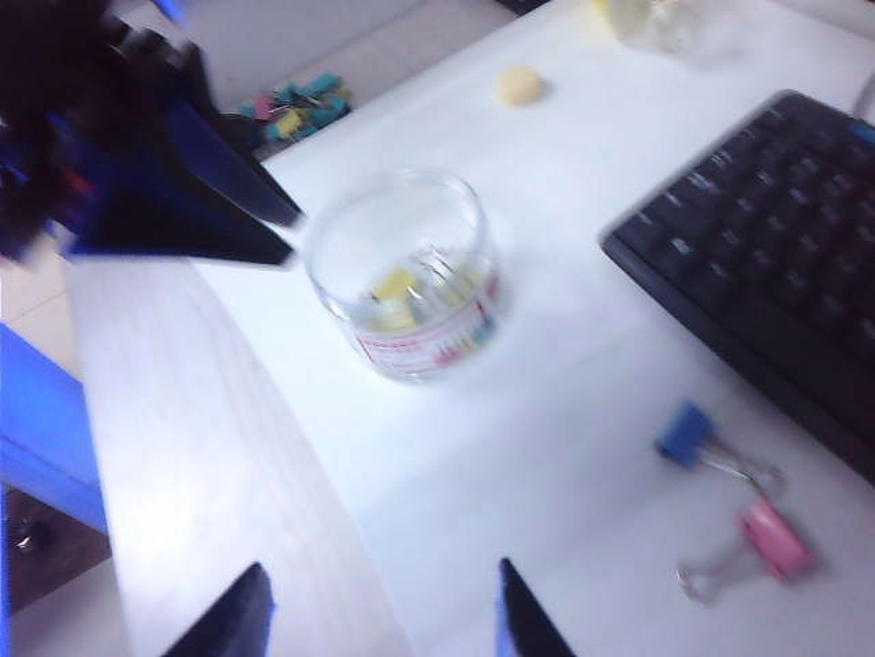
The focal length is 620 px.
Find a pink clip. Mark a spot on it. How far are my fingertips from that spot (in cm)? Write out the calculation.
Where the fingertips would meet: pixel (387, 568), depth ≈ 9.6 cm
Pink clip: pixel (767, 530), depth ≈ 25.1 cm
Ahead = object depth - fingertip depth = 25.1 - 9.6 = 15.5 cm
Right of the fingertips ≈ 13.8 cm
Down from the fingertips ≈ 4.5 cm
Total distance = √(ahead² + right² + down²) = √(15.5² + 13.8² + 4.5²) = 21.2 cm
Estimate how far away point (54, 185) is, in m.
0.210
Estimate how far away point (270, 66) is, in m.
0.677
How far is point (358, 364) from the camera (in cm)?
36.3
